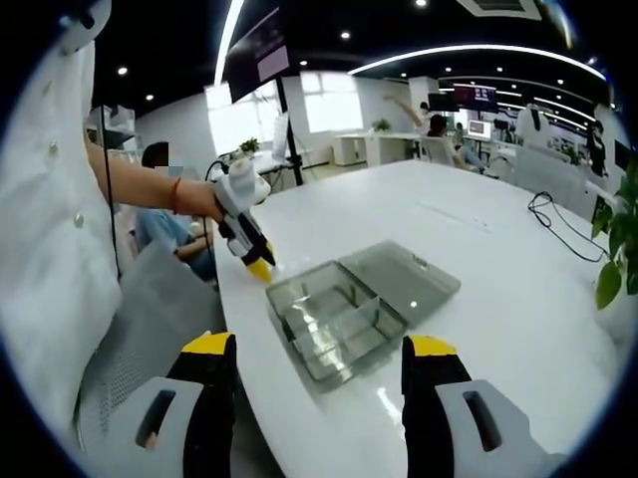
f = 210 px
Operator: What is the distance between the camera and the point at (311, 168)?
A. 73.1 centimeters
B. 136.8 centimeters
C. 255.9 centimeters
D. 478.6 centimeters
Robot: D. 478.6 centimeters
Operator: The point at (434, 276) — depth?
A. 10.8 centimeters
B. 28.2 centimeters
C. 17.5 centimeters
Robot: B. 28.2 centimeters
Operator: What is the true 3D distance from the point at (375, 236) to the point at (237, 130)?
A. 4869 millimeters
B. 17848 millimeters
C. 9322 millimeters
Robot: A. 4869 millimeters
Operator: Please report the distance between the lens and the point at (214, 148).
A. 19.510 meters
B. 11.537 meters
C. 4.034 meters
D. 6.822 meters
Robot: C. 4.034 meters
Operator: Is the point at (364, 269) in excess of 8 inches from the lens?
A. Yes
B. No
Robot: A. Yes
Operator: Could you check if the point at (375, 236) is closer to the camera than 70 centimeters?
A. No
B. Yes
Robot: B. Yes
